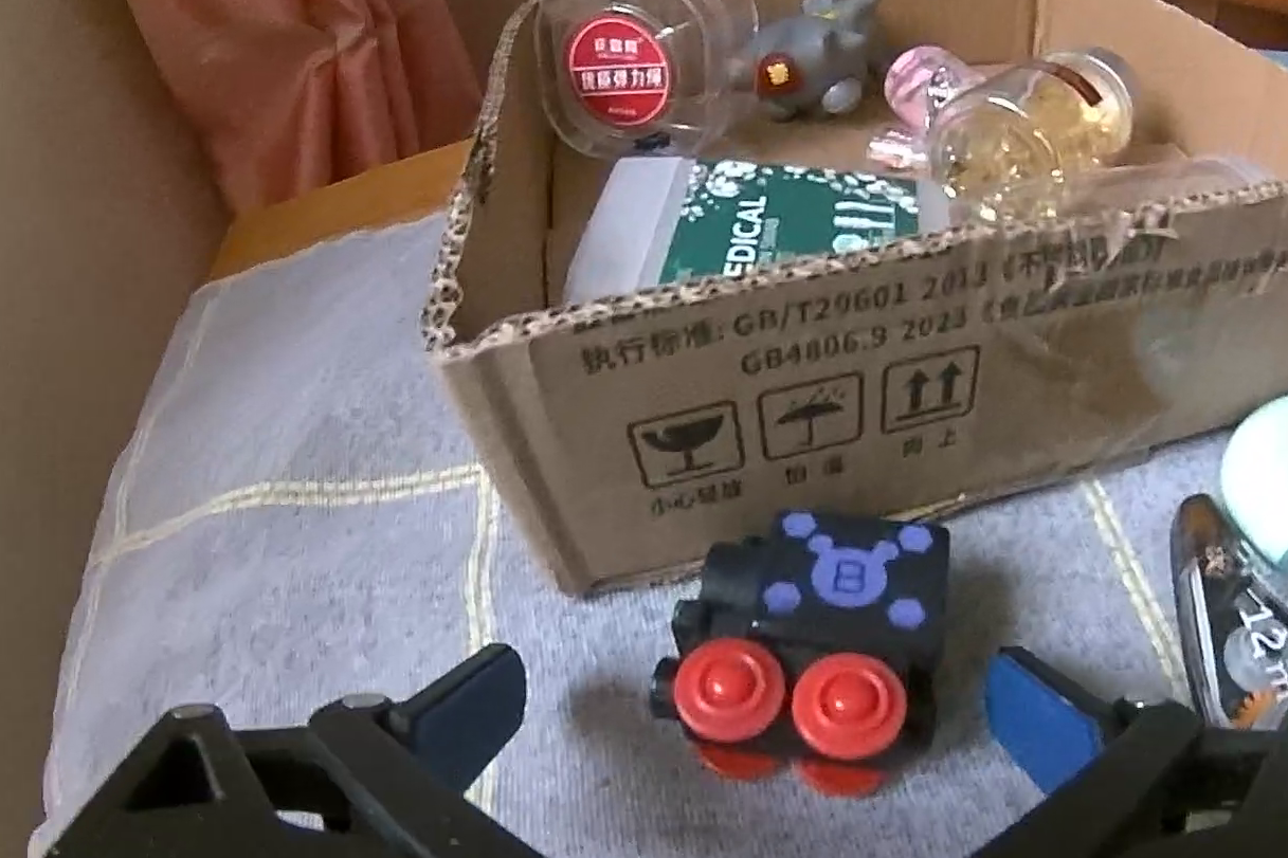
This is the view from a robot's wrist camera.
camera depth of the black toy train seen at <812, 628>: 14.0 cm
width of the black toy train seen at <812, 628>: 4.9 cm
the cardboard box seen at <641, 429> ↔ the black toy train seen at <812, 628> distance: 4.7 cm
